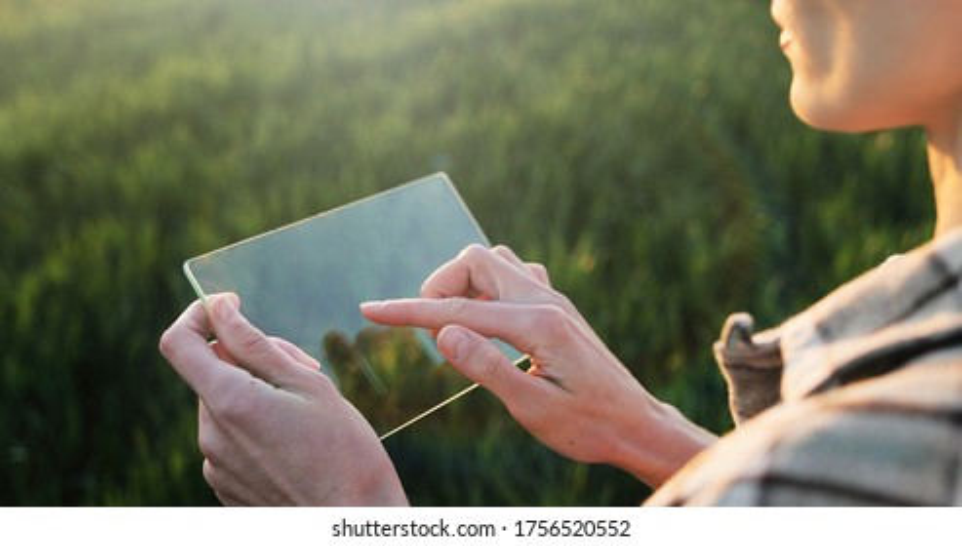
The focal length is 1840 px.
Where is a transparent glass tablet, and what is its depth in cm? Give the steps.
Position in the image: (348, 275)
Endpoints: (188, 260), (516, 353)
Apparent size = √((516 - 188)² + (353 - 260)²) = 341 px
Physical size ≈ 19.5 cm
Distance from the camera = focal length × physical size / apparent size = 1840 × 19.5 / 341 = 105.2 cm
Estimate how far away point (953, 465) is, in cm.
69.2
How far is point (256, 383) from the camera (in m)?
0.961
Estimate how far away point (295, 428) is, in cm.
96.1
